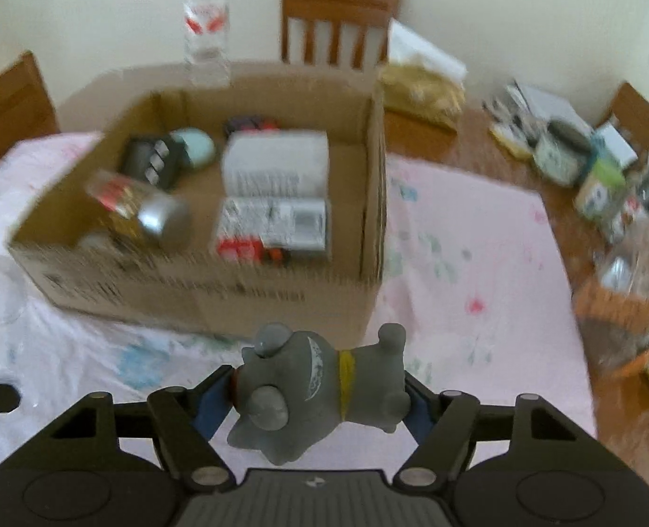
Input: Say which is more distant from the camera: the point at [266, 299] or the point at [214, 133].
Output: The point at [214, 133].
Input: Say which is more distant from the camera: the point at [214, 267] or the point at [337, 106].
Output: The point at [337, 106].
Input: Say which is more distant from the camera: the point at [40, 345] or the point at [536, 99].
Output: The point at [536, 99].
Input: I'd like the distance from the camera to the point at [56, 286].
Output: 19 cm.
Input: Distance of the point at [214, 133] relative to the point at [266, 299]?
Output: 27 cm.
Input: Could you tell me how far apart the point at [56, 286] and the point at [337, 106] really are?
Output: 30 cm.
